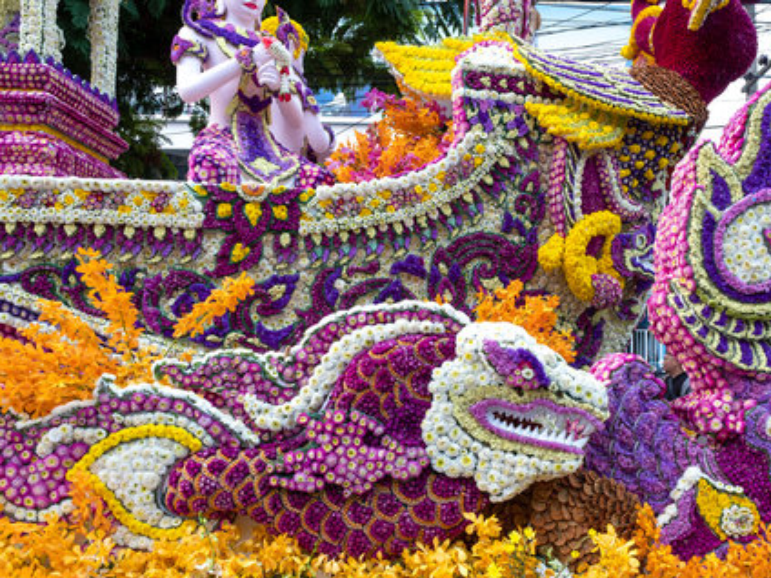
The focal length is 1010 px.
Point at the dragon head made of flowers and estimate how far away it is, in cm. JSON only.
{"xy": [510, 411], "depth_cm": 398.0}
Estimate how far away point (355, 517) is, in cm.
393.5
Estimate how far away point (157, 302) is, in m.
5.595
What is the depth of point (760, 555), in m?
3.863
